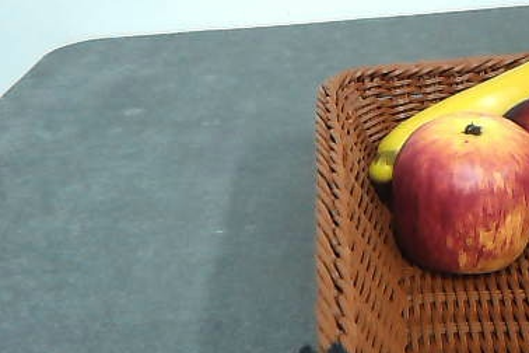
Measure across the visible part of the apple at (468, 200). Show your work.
Real size ≈ 7.5 cm
Endpoints: (468, 112), (468, 273)
Size in pixels = 273 − 112 = 161 px
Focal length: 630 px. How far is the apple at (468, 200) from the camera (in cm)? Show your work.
Depth = focal length × real size / size in pixels = 630 × 7.5 / 161 = 29.3 cm
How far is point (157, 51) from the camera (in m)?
0.664
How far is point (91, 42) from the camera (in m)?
0.708
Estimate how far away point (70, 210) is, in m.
0.399
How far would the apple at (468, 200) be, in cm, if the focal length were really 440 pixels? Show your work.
Depth = focal length × real size / size in pixels = 440 × 7.5 / 161 = 20.5 cm
